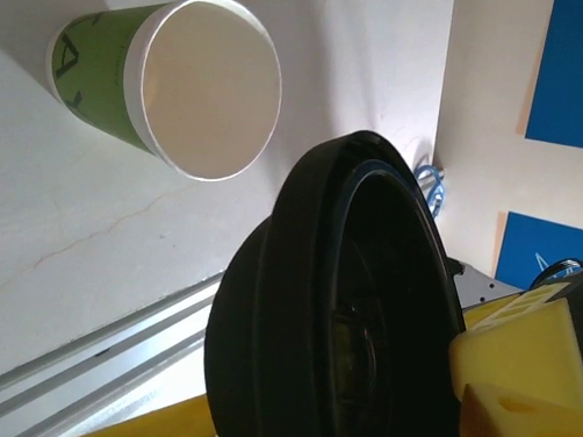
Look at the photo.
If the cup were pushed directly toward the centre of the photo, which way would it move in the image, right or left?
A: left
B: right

B

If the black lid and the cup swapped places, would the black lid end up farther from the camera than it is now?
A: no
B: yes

B

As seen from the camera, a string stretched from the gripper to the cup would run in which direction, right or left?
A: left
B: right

A

